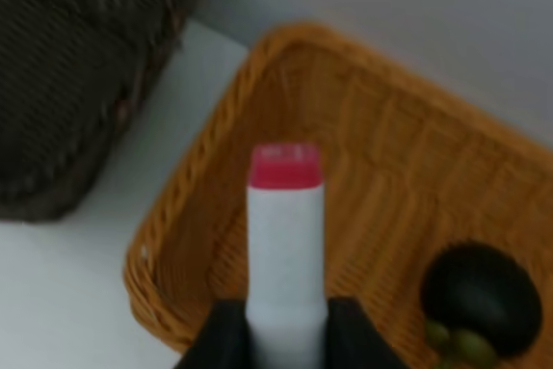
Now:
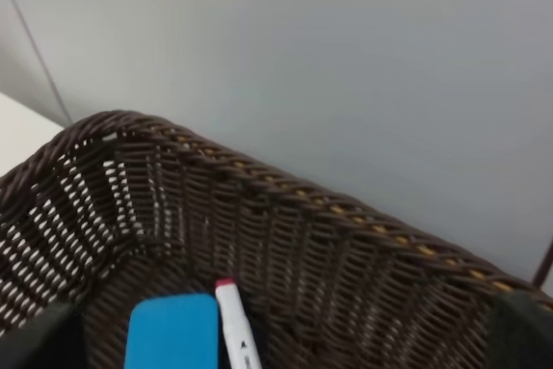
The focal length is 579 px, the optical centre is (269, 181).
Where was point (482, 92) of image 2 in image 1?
out of view
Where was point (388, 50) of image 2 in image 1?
out of view
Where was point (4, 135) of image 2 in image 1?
out of view
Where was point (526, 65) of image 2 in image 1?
out of view
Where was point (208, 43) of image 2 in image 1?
out of view
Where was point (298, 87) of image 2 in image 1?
out of view
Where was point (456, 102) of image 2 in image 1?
out of view
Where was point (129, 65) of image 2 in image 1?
out of view
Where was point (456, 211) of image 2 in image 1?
out of view
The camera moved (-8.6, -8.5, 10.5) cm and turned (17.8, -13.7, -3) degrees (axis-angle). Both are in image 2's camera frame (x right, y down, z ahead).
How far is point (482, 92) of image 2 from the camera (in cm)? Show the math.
Match in image 1: out of view, so can't triangulate
Estimated depth ≈ 31.2 cm
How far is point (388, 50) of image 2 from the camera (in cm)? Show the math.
Match in image 1: out of view, so can't triangulate
Estimated depth ≈ 33.0 cm
